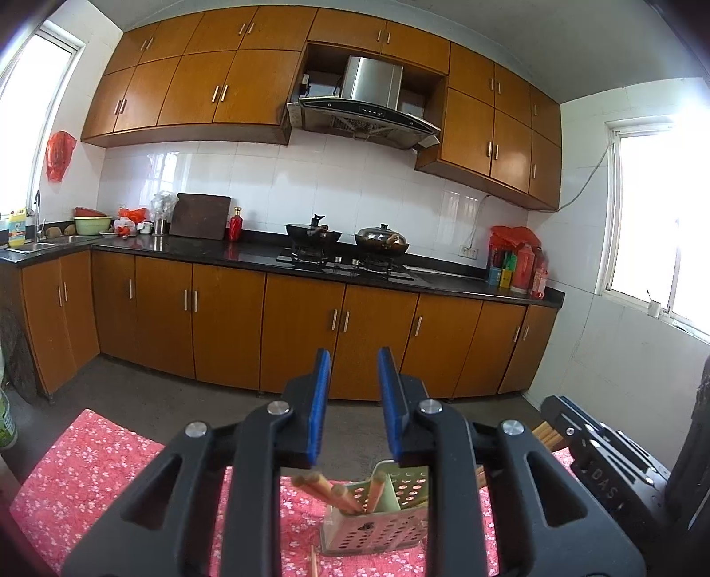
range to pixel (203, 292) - 117 cm
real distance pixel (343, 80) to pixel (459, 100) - 72 cm
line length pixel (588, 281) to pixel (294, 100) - 216 cm
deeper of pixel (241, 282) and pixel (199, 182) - Pixel (199, 182)
